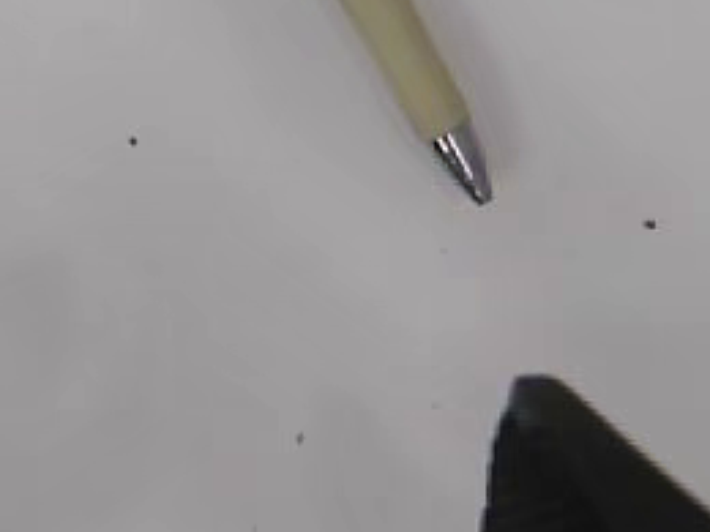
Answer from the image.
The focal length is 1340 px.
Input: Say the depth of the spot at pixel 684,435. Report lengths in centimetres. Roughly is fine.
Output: About 28 cm.
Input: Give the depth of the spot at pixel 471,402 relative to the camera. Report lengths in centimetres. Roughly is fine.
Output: About 27 cm.
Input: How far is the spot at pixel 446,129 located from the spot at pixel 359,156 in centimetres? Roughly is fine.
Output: About 2 cm.
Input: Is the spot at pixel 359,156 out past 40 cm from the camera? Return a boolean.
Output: False
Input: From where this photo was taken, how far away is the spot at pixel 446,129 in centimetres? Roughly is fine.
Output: About 25 cm.
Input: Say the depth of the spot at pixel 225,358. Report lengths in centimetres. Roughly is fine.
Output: About 27 cm.
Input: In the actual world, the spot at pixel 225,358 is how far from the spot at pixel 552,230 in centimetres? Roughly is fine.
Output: About 7 cm.
